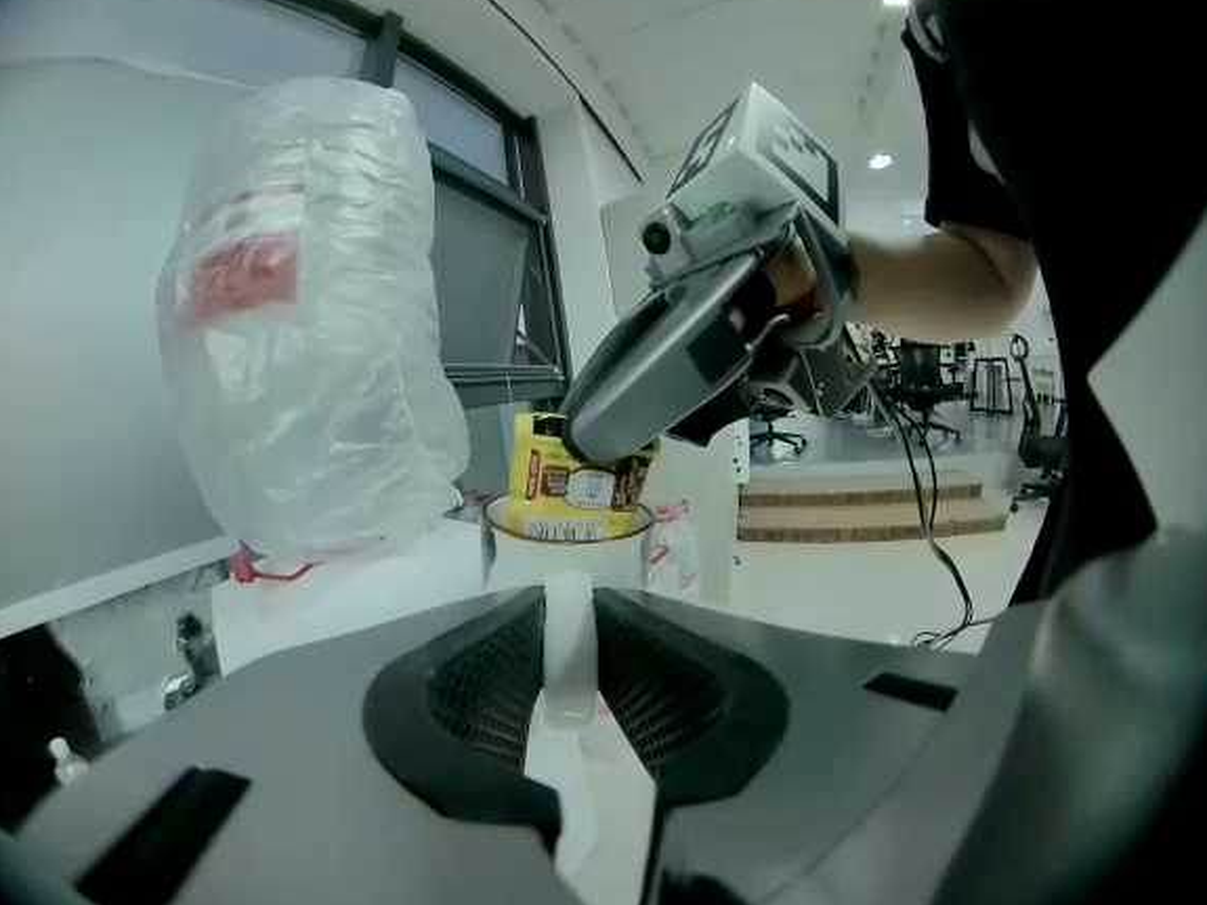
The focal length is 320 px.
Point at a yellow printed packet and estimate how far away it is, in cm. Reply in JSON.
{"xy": [561, 496], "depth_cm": 13.4}
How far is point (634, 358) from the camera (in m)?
0.122
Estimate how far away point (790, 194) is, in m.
0.092
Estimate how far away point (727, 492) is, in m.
1.395
